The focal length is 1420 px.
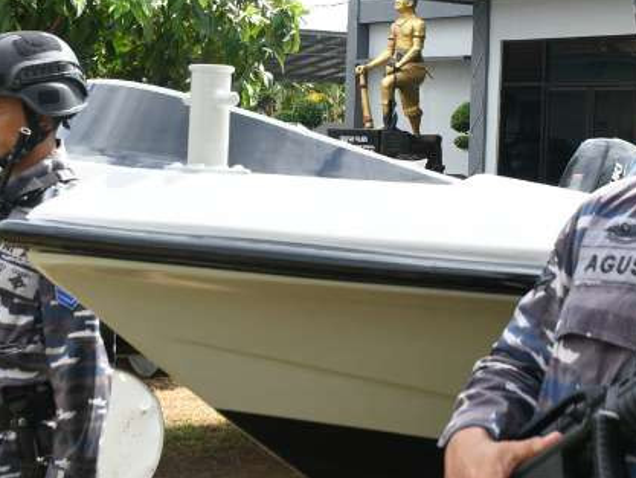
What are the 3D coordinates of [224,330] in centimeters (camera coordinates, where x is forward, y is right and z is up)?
(345, -23, -22)

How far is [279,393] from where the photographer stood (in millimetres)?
3483

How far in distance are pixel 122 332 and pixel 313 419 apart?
52 cm

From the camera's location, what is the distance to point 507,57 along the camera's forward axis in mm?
18183

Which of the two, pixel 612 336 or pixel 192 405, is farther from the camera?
pixel 192 405

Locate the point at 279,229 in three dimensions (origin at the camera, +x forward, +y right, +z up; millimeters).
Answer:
(3382, -91, 22)

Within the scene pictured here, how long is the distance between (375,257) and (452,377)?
340 mm

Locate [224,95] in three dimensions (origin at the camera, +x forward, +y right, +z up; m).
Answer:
(4.24, -0.28, 0.43)

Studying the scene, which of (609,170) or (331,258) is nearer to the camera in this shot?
(331,258)

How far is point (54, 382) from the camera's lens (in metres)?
3.09

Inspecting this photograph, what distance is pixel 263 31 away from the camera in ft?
32.0

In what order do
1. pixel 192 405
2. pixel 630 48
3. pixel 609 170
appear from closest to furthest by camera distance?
pixel 609 170
pixel 192 405
pixel 630 48

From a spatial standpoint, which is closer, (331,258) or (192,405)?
(331,258)

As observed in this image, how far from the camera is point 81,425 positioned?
304cm

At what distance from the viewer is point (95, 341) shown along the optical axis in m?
3.18

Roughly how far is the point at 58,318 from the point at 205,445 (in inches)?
143

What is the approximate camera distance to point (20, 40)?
3290 millimetres

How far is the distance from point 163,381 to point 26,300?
501 centimetres

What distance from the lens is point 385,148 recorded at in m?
14.6

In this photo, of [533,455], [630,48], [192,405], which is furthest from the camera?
[630,48]

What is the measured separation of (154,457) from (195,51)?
4455 millimetres

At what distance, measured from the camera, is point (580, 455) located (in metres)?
1.67

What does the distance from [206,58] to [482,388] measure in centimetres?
790
